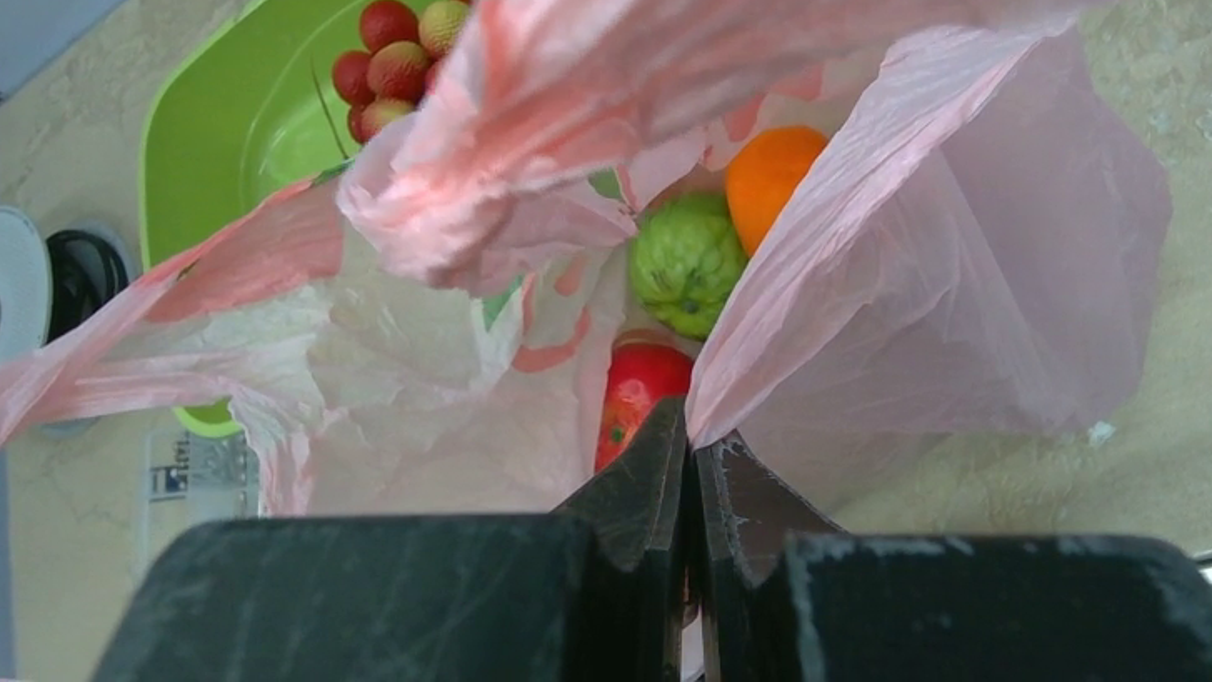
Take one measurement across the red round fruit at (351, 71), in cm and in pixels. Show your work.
Real size ≈ 3.3 cm
Endpoints: (350, 50), (354, 104)
Size in the image = sqrt((354 - 350)^2 + (104 - 50)^2) = 54 px
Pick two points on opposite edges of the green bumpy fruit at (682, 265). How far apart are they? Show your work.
Real size ≈ 6.8 cm
Endpoints: (655, 317), (721, 195)
Size in the image = sqrt((721 - 655)^2 + (317 - 195)^2) = 139 px
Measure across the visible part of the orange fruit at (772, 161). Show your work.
Real size ≈ 5.2 cm
Endpoints: (733, 221), (796, 126)
Size in the image = sqrt((796 - 733)^2 + (221 - 126)^2) = 114 px
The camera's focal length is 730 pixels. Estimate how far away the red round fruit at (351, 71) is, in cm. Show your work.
Distance from the camera = focal length * real size / size in the image = 730 * 3.3 / 54 = 44.6 cm
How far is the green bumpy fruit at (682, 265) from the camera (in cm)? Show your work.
Distance from the camera = focal length * real size / size in the image = 730 * 6.8 / 139 = 35.7 cm
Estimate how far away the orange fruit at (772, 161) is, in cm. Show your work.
Distance from the camera = focal length * real size / size in the image = 730 * 5.2 / 114 = 33.3 cm
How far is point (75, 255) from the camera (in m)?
0.66
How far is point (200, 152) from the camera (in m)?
0.54
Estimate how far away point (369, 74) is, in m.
0.45
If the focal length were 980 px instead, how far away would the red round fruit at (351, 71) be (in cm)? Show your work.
Distance from the camera = focal length * real size / size in the image = 980 * 3.3 / 54 = 59.9 cm
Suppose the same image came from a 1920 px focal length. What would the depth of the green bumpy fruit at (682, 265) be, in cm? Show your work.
Distance from the camera = focal length * real size / size in the image = 1920 * 6.8 / 139 = 93.9 cm
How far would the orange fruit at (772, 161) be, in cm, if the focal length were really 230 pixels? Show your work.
Distance from the camera = focal length * real size / size in the image = 230 * 5.2 / 114 = 10.5 cm
